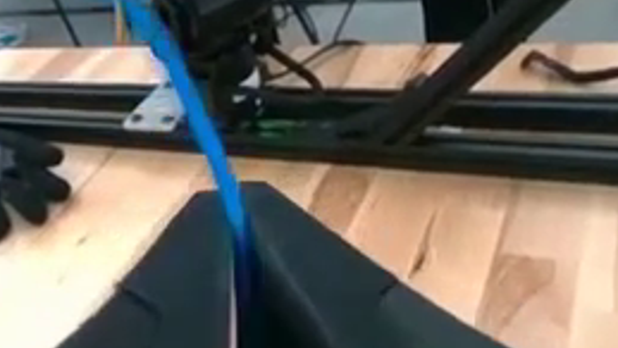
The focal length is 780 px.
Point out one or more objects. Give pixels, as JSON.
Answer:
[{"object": "cord", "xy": [225, 196]}]

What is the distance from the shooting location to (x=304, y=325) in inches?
2.95

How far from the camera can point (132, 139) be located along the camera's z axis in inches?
25.41

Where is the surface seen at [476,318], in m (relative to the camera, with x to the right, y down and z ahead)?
(0.085, 0.075, 0.444)

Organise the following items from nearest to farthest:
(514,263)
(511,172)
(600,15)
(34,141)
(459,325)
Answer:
1. (459,325)
2. (514,263)
3. (511,172)
4. (34,141)
5. (600,15)

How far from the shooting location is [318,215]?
53.4 centimetres

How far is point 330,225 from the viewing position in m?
0.53

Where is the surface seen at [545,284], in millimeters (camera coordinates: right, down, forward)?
(123, 58, 457)

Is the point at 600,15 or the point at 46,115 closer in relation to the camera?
the point at 46,115

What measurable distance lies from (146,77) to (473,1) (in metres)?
0.42

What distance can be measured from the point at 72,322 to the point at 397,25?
203.6 centimetres

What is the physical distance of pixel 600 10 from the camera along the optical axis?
2.30m

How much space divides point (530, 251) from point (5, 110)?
19.66 inches

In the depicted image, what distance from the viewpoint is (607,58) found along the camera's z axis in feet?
2.07

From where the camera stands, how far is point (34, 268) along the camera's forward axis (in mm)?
533

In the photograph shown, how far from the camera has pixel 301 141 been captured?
23.08 inches

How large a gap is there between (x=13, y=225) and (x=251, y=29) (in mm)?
242

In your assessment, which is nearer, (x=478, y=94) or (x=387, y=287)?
(x=387, y=287)
